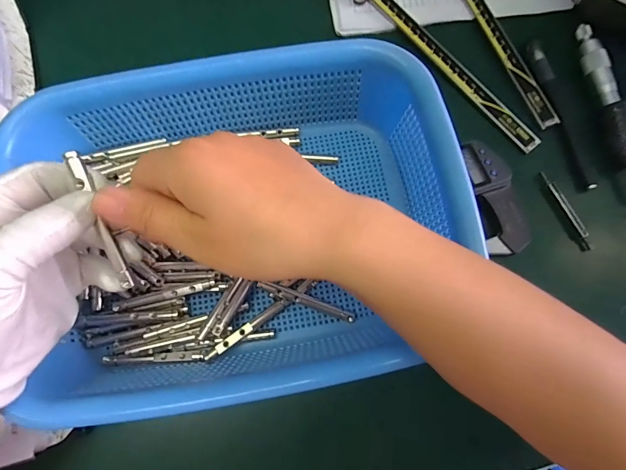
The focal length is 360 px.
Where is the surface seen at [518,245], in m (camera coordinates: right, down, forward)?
(0.151, 0.008, 0.262)

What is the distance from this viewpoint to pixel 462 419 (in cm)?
26.8

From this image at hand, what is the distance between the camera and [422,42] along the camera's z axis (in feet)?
1.032

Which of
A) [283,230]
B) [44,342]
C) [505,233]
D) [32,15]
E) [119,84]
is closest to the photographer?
[283,230]

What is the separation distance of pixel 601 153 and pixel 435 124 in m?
0.160

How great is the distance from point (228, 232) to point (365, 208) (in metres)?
0.061

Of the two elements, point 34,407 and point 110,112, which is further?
point 110,112

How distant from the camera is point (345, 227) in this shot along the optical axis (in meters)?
0.151

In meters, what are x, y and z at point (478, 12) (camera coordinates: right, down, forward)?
(0.148, -0.199, 0.319)

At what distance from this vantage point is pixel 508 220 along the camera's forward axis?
0.884 feet

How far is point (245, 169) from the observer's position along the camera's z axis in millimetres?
156

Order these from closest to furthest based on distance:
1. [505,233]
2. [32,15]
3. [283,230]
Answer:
1. [283,230]
2. [505,233]
3. [32,15]

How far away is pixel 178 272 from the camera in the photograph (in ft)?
0.885

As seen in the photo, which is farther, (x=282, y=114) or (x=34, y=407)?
(x=282, y=114)

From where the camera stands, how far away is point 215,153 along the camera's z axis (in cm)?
15.6

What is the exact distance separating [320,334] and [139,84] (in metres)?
0.214

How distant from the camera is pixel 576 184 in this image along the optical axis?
0.287 m

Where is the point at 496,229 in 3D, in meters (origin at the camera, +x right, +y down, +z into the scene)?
(0.139, -0.004, 0.271)

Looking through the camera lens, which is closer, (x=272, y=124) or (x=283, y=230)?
(x=283, y=230)

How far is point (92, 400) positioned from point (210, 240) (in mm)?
126

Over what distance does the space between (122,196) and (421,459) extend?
28.2 cm

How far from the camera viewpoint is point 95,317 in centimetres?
25.5

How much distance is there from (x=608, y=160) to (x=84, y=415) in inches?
15.63
